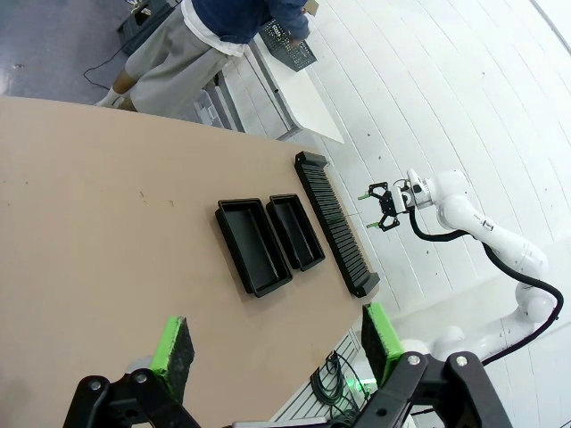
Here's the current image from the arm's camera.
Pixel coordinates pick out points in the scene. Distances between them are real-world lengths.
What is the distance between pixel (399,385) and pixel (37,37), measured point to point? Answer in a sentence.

They're about 2.133 m apart.

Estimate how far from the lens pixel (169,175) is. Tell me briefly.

0.535 m, roughly.

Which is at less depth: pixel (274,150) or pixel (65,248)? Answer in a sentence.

The nearer one is pixel (65,248).

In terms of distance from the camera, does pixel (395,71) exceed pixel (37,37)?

yes

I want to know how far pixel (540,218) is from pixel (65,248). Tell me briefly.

Looks like 2.111 m.

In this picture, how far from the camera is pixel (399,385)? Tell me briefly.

Somewhere near 0.078 m.

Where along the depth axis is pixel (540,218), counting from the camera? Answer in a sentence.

The camera is 1.480 m from pixel (540,218).

